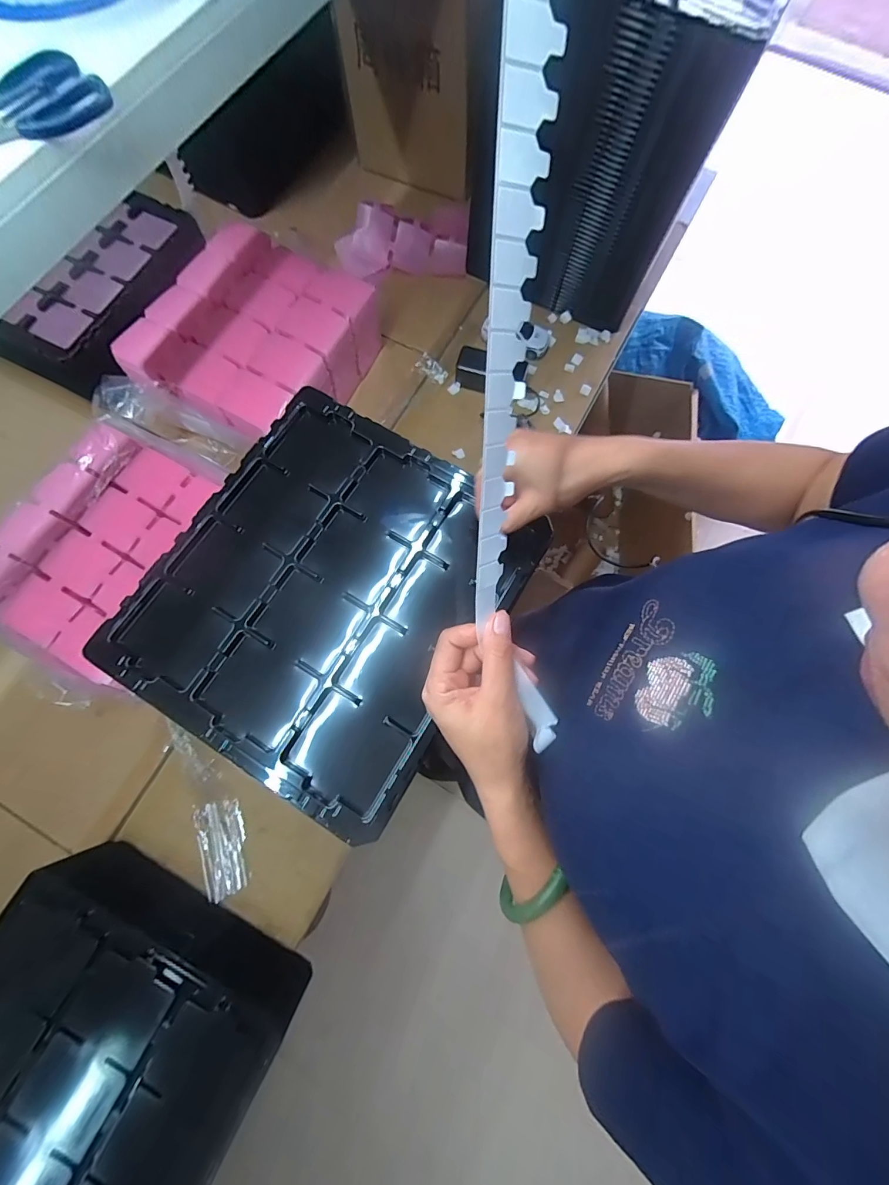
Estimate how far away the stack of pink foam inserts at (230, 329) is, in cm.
73.1
